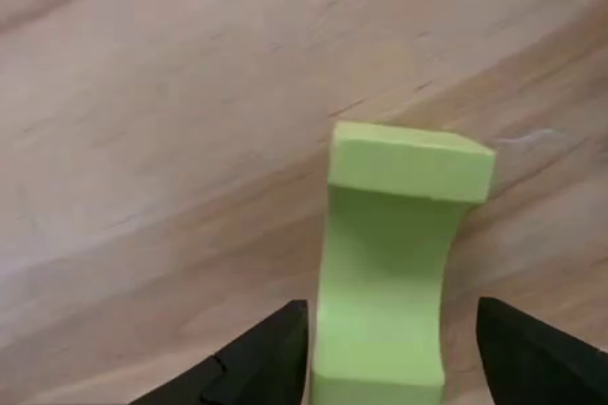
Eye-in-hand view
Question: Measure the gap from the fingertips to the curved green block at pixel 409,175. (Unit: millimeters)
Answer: Around 43 mm to the curved green block at pixel 409,175.

